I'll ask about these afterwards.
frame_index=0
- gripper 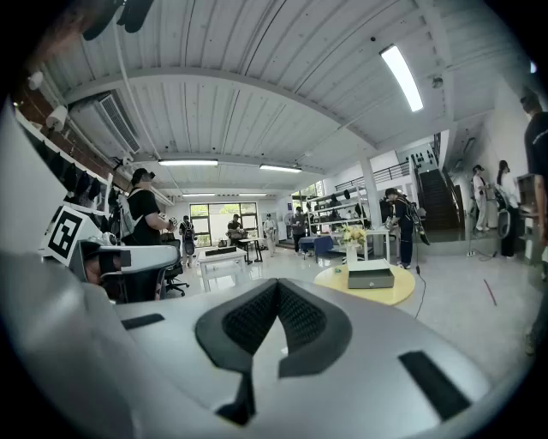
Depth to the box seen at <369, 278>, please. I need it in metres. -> 0.52 metres
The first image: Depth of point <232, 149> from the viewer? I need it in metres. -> 2.61 metres
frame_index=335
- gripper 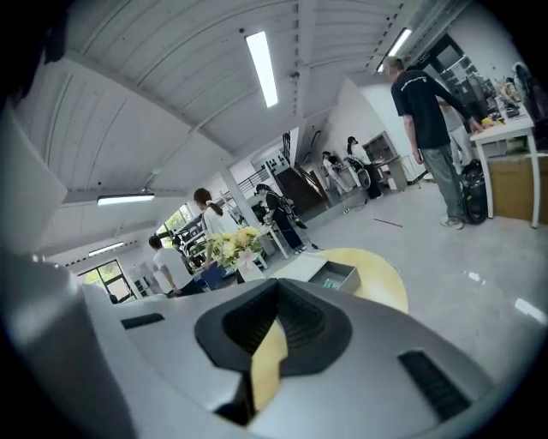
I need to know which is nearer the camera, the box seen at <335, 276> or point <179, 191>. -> the box seen at <335, 276>
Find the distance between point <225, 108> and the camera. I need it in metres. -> 1.67 metres
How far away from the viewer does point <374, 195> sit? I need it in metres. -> 2.64 metres
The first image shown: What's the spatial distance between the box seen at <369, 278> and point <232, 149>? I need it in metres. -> 3.14 metres
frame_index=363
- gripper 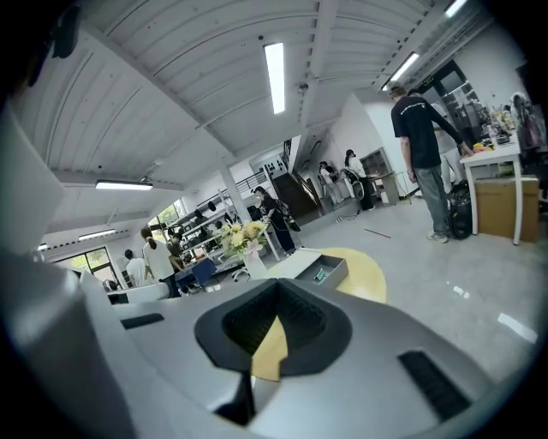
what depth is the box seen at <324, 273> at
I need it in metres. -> 0.43 metres
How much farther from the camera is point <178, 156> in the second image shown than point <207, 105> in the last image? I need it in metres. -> 0.59 metres
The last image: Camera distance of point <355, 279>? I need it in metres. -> 0.34 metres
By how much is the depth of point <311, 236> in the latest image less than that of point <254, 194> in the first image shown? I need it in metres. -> 2.06 metres
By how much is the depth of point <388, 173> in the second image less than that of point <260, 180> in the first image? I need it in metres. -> 2.56 metres
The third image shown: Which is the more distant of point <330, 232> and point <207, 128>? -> point <330, 232>
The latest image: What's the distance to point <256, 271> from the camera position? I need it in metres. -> 0.50 metres
